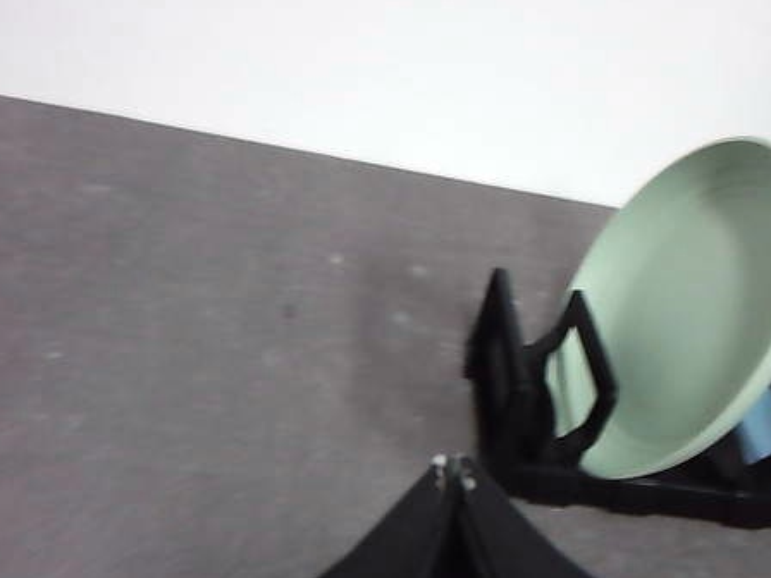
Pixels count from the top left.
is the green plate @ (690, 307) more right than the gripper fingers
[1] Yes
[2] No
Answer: [1] Yes
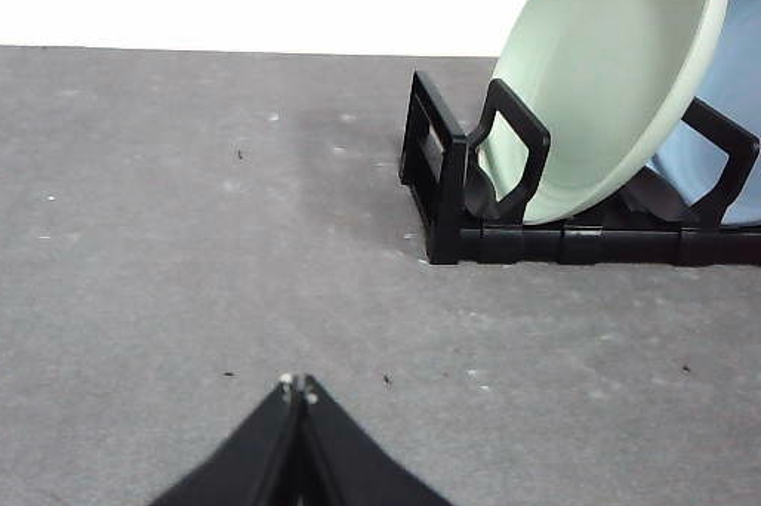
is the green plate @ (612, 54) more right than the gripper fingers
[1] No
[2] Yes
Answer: [2] Yes
